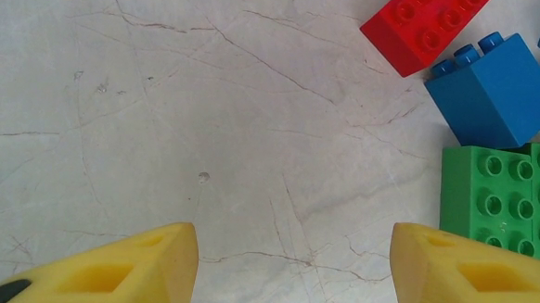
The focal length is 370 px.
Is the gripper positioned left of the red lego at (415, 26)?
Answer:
Yes
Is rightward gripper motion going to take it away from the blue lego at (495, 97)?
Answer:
No
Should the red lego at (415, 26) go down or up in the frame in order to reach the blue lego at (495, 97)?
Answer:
Down
